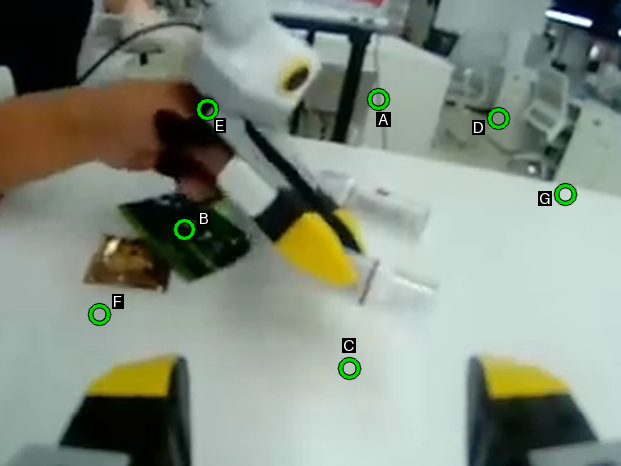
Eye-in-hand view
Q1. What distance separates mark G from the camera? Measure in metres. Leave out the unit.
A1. 0.624

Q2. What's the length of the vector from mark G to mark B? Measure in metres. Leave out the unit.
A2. 0.637

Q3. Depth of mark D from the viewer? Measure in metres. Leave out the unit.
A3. 3.487

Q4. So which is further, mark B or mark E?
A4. mark B

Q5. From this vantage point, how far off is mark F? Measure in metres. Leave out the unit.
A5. 0.243

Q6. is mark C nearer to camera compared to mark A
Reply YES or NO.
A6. YES

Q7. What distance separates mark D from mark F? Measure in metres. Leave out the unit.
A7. 3.945

